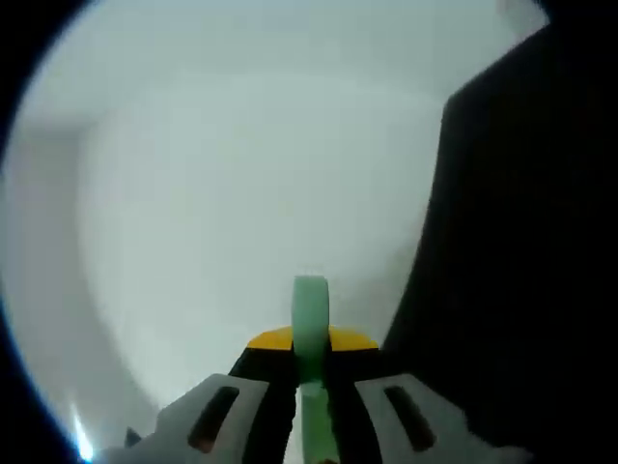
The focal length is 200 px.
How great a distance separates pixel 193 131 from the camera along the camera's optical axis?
38.2cm

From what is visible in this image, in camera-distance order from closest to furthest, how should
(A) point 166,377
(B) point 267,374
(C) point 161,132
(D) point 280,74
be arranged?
(B) point 267,374 < (D) point 280,74 < (C) point 161,132 < (A) point 166,377

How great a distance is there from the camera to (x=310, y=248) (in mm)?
412

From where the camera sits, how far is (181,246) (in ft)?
1.498

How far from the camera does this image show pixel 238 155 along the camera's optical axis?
0.385m

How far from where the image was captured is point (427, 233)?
1.134 feet

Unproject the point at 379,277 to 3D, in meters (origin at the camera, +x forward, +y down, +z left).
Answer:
(0.409, 0.092, -0.146)

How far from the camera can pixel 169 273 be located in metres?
0.485

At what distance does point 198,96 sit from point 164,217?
12.81 inches

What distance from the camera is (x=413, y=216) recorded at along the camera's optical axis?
36.9cm

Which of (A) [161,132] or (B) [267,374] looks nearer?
(B) [267,374]

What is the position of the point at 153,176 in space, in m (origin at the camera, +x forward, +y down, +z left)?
(0.423, -0.160, 0.433)

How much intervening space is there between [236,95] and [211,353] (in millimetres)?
747

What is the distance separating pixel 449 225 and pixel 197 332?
711 mm

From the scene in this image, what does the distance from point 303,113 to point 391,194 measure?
0.233 metres

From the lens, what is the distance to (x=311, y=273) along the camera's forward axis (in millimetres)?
425

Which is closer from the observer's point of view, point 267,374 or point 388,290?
point 267,374

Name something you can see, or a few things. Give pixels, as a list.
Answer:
- handle (311,329)
